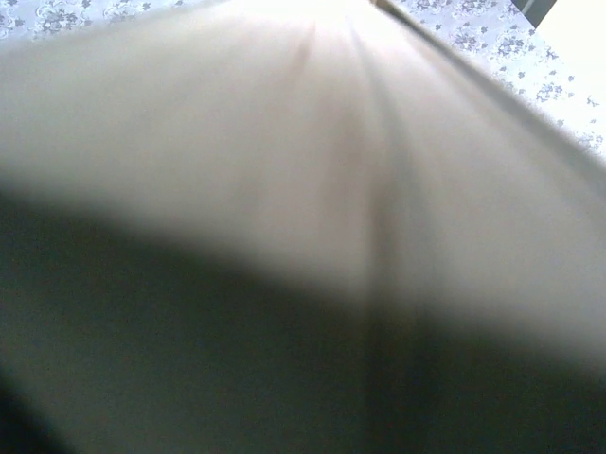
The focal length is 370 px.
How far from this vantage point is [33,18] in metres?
0.512

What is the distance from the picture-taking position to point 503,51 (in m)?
0.707

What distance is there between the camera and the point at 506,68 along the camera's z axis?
704 millimetres

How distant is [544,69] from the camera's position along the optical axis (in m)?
0.703

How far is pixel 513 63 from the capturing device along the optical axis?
70.5 centimetres

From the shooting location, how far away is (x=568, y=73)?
70.0cm

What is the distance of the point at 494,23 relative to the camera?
71.1 centimetres

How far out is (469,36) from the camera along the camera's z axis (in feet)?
2.338

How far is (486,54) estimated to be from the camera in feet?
2.320
